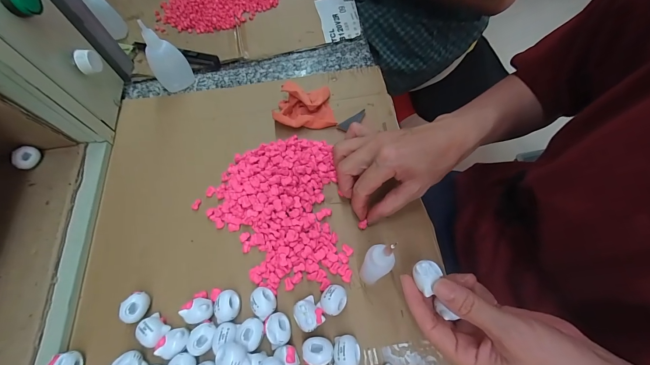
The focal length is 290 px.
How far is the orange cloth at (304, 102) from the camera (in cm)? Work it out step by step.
Edge pixels: (271, 113), (333, 113)
Real span ≈ 7.6 cm
Apparent span = 333 - 271 = 62 px
Distance from the camera = focal length × real span / apparent span = 290 × 7.6 / 62 = 35.5 cm
